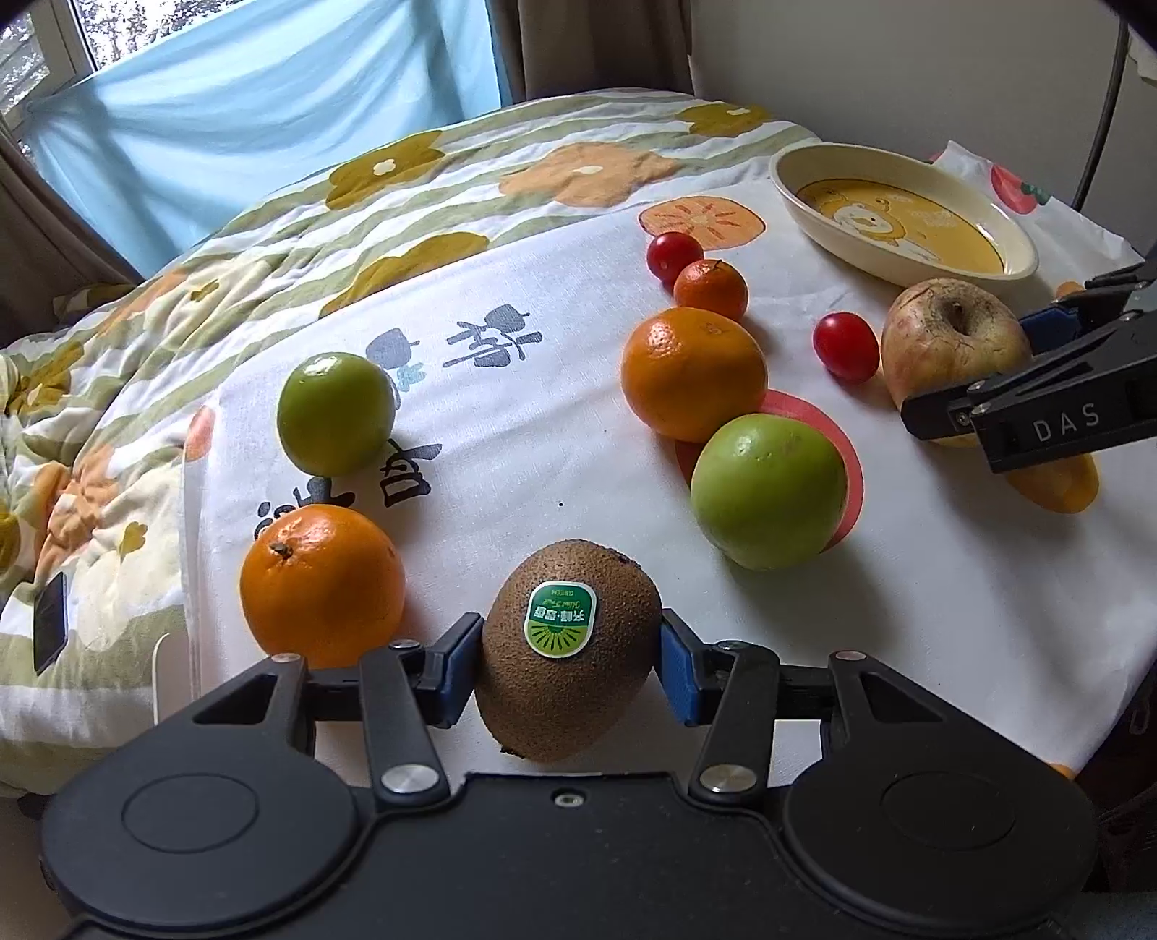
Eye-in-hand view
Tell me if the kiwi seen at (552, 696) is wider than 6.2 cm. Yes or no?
No

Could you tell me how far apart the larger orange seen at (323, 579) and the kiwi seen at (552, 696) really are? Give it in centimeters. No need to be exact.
That's roughly 8 cm.

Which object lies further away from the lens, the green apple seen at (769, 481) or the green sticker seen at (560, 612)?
It's the green apple.

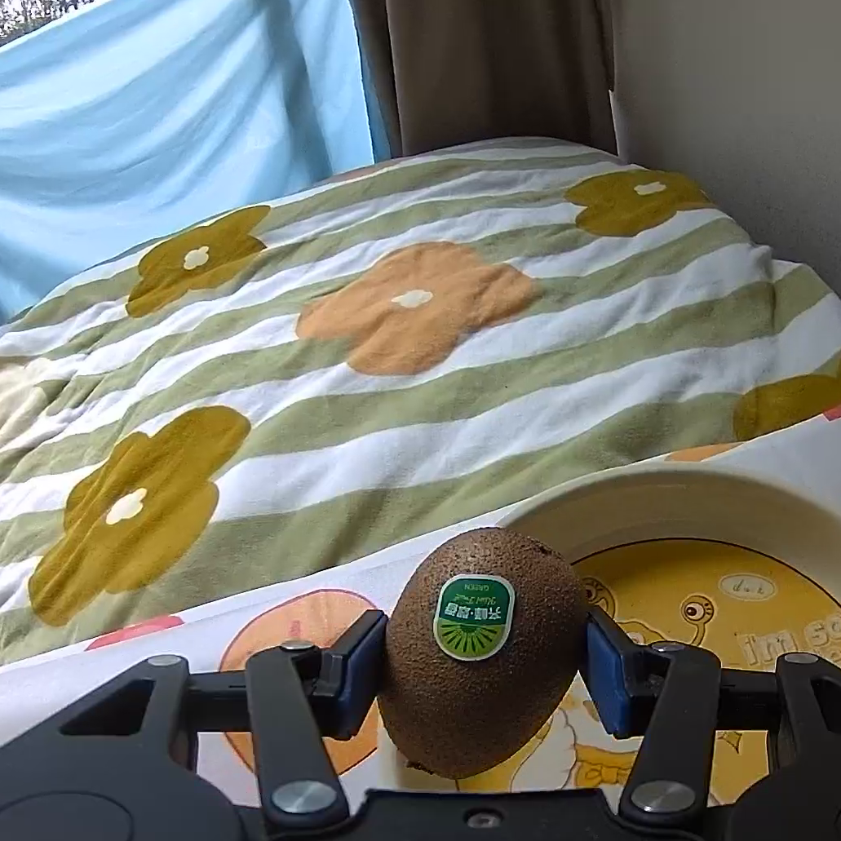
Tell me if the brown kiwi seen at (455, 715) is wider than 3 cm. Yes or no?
Yes

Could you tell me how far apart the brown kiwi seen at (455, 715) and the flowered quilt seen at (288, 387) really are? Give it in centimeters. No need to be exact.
That's roughly 57 cm.

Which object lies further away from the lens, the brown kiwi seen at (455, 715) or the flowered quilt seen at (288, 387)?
It's the flowered quilt.

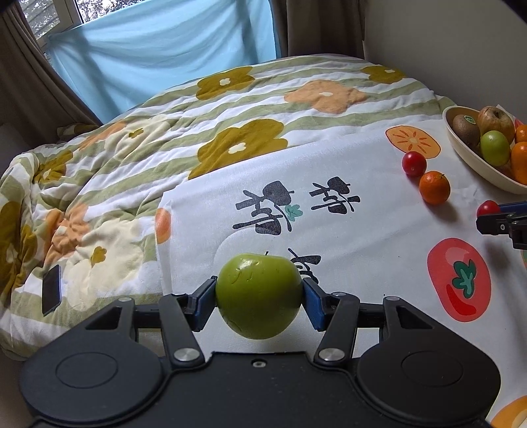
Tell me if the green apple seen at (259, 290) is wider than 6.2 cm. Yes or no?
No

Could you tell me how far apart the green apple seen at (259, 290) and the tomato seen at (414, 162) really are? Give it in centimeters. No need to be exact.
That's roughly 23 cm.

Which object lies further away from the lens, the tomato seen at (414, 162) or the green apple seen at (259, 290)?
It's the tomato.

